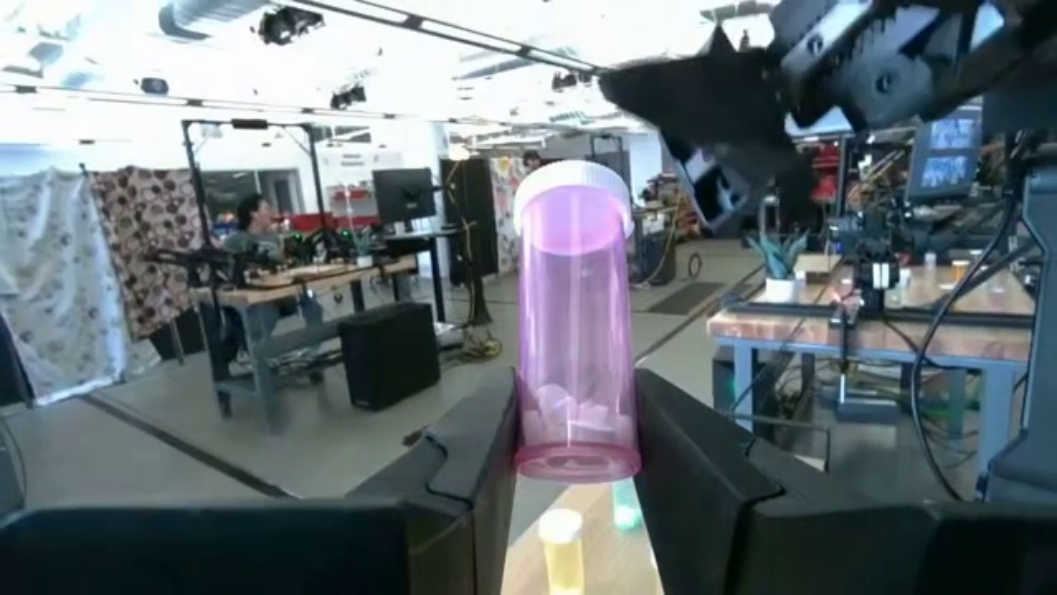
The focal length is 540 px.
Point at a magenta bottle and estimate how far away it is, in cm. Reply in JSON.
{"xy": [575, 323], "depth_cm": 9.9}
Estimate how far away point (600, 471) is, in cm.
9.4
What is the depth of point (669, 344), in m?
3.895
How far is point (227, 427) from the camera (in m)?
3.167
